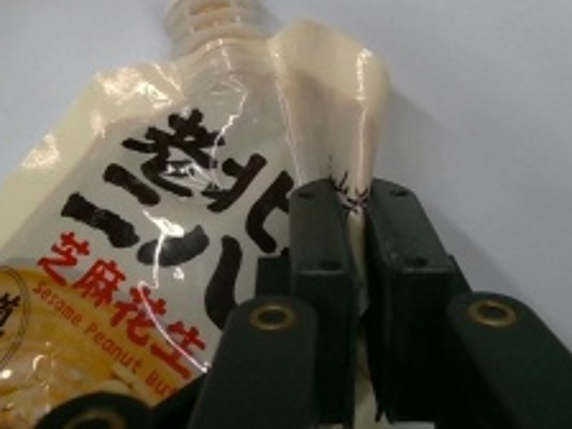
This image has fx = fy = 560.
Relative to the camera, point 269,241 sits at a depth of 100 mm.
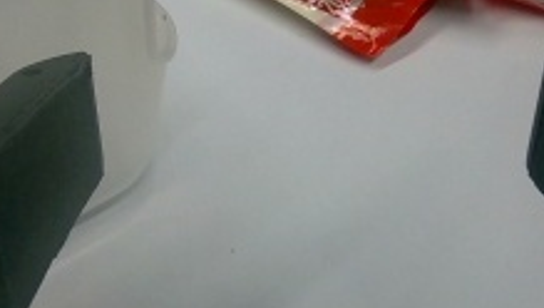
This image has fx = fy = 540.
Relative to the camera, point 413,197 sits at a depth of 180 mm.
